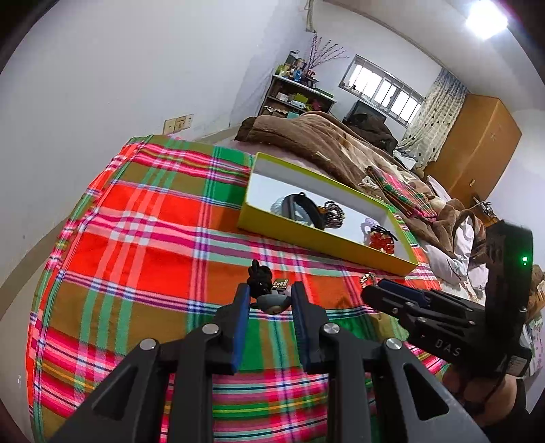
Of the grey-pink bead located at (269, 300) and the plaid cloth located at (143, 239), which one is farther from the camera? plaid cloth
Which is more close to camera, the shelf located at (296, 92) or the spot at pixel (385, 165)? spot at pixel (385, 165)
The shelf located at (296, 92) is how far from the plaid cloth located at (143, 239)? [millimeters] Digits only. 2434
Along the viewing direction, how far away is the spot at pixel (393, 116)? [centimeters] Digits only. 201.4
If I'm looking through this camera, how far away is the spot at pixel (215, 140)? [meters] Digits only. 1.463
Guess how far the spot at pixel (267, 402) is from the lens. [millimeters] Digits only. 114
